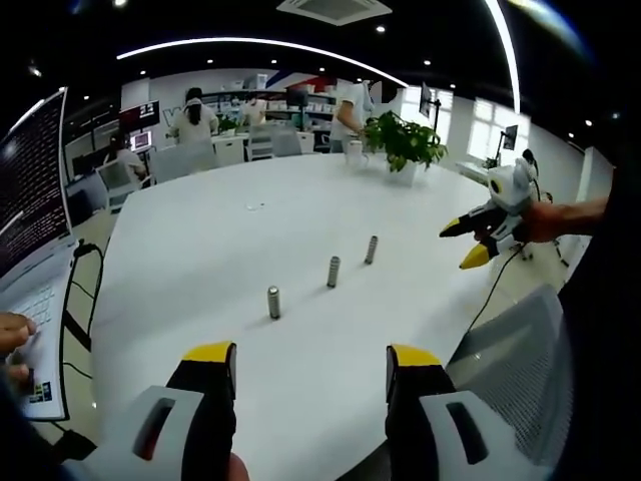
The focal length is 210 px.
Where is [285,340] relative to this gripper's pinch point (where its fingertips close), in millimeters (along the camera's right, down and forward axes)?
(-43, 62, 147)

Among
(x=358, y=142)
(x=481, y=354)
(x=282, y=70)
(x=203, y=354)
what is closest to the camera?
(x=203, y=354)

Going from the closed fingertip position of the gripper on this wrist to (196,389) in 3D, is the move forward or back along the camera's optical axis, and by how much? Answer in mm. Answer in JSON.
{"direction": "back", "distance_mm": 55}

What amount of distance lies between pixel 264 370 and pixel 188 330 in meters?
0.129

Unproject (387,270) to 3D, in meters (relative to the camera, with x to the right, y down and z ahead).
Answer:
(0.139, 0.039, 0.394)

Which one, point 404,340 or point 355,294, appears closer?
point 404,340

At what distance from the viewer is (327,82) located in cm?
478.6

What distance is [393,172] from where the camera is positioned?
86.7cm

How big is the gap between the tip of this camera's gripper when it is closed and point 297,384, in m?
0.140

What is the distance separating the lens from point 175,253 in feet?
1.292

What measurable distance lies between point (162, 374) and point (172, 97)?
619.6 cm

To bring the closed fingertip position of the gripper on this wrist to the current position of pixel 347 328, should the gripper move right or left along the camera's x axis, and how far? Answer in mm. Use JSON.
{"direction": "right", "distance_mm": 41}

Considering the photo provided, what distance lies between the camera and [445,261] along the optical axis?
429 millimetres

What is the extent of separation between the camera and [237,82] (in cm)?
393.8

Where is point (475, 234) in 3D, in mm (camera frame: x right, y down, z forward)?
(273, -25, 287)

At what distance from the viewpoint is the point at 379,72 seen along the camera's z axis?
399.8 centimetres

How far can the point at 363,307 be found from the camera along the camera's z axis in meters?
0.317

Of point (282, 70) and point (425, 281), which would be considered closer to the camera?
point (425, 281)

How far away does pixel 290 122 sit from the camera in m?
3.768

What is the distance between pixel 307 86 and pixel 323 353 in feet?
21.316

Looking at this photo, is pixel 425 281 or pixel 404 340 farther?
pixel 425 281

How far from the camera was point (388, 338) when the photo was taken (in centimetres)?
27.1

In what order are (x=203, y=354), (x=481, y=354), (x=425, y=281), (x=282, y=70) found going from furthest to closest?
(x=282, y=70)
(x=425, y=281)
(x=481, y=354)
(x=203, y=354)

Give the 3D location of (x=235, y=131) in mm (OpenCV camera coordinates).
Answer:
(-1358, -2014, 3042)

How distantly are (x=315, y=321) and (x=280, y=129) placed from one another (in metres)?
2.901

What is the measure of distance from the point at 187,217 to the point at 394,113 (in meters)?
0.951

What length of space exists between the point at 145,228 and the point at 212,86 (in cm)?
556.2
